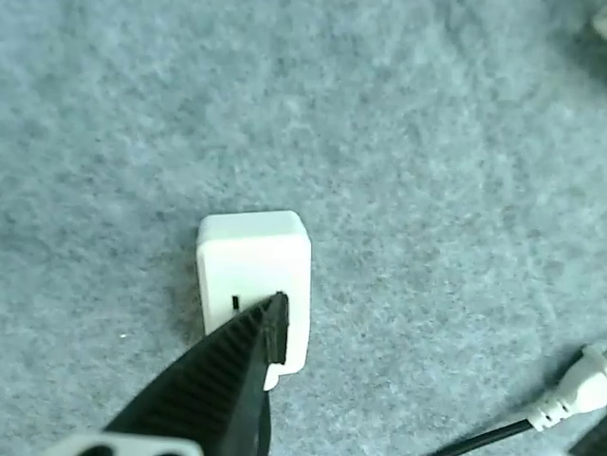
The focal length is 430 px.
How far from the camera would you say pixel (162, 247) is (mm)? Answer in JSON.
Answer:
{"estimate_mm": 125}
Estimate how far from the lens pixel (34, 95) is. In mm, please. Answer in JSON.
Answer:
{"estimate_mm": 105}
From the camera, how far is pixel (535, 138) (mm)? Answer in JSON.
Answer:
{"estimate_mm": 125}
Check whether pixel (527, 218) lies at a greater depth than pixel (339, 120). Answer in JSON.
Answer:
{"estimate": true}
More than 200 mm between the camera and pixel (95, 257)? Answer in JSON.
Answer:
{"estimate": false}
